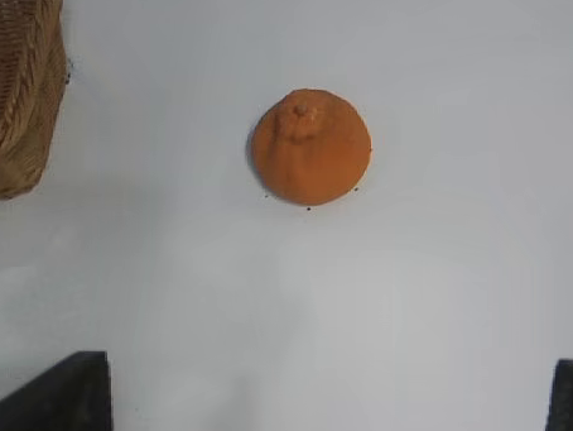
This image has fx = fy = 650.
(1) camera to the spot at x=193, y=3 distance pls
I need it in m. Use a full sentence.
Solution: The spot at x=193, y=3 sits 0.568 meters from the camera.
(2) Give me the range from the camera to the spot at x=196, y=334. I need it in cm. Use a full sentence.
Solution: In this image, the depth of the spot at x=196, y=334 is roughly 40.9 centimeters.
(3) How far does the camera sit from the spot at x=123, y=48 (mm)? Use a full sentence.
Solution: The camera sees the spot at x=123, y=48 at a depth of 546 millimeters.
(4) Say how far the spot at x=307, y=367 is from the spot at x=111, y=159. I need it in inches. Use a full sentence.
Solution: The spot at x=307, y=367 and the spot at x=111, y=159 are 8.5 inches apart.
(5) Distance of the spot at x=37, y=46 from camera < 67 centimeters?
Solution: Yes.
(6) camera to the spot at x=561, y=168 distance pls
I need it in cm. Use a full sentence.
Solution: The spot at x=561, y=168 has a depth from the camera of 44.6 centimeters.
